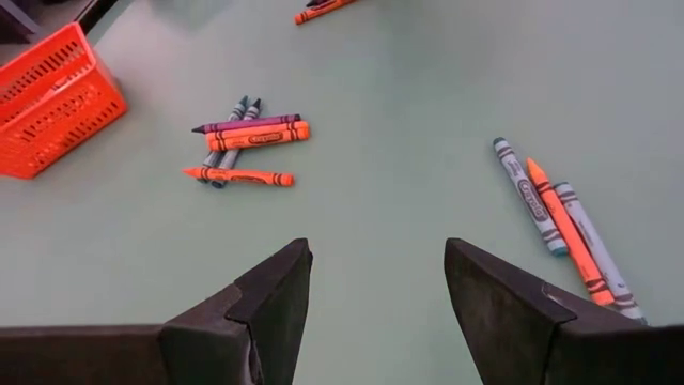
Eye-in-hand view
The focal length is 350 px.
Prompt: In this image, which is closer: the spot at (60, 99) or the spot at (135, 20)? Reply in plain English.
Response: The nearer one is the spot at (60, 99).

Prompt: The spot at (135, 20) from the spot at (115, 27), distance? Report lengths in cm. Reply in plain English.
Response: Just about 3.1 cm.

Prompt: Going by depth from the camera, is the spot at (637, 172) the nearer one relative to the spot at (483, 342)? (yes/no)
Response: No

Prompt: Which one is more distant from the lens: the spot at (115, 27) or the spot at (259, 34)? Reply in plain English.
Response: The more distant is the spot at (115, 27).

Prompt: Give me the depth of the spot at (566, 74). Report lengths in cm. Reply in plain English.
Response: Close to 24.1 cm.

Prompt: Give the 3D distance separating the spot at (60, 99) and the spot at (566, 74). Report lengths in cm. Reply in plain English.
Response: About 42.9 cm apart.

